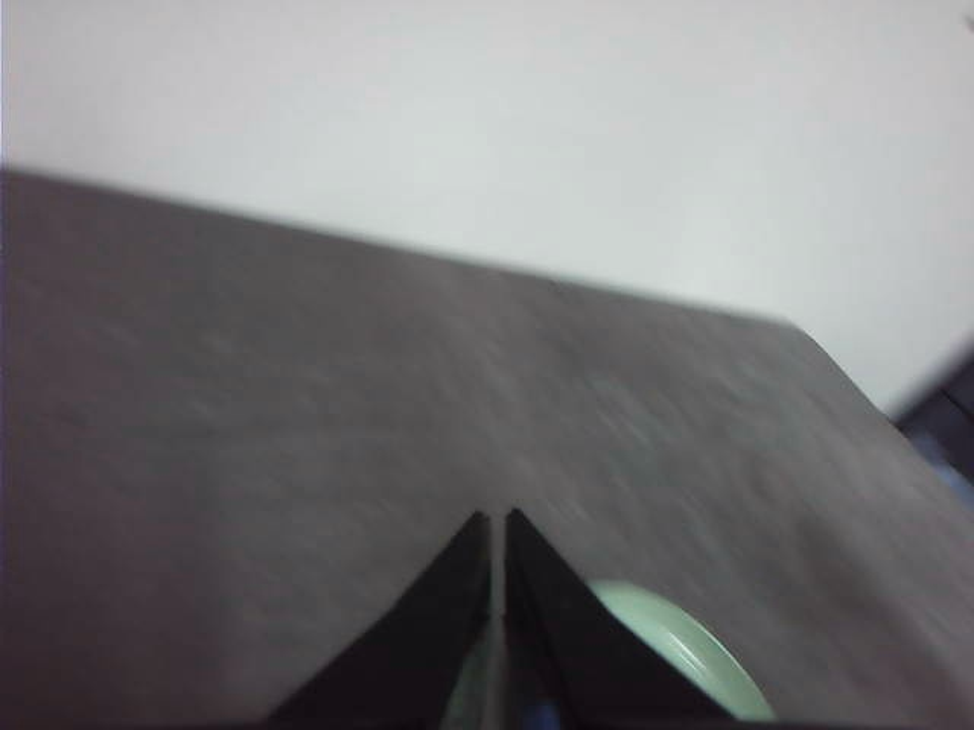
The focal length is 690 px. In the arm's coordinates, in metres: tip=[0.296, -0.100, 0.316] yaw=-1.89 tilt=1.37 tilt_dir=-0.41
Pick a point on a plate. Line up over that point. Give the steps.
Plate: at (685, 653)
Spot straight below the gripper: below the image
Offset right in the image ~ 0.267 m
Offset up in the image ~ 0.223 m
Image right, in the arm's axes = (cos(yaw), sin(yaw)) = (cos(-1.89), sin(-1.89)) = (-0.314, -0.949)
Image up, in the arm's axes = (-sin(yaw), cos(yaw)) = (0.949, -0.314)
Move = offset right * image right + offset up * image up = 0.267 * (-0.314, -0.949) + 0.223 * (0.949, -0.314) = (0.128, -0.323) m
Goal = tip + move = (0.296, -0.100) + (0.128, -0.323) = (0.424, -0.423) m
Distance to move = sqrt(0.128**2 + (-0.323)**2) = 0.347 m
Lined up before moving (within 0.02 m)? 0.347 >= 0.02, so no
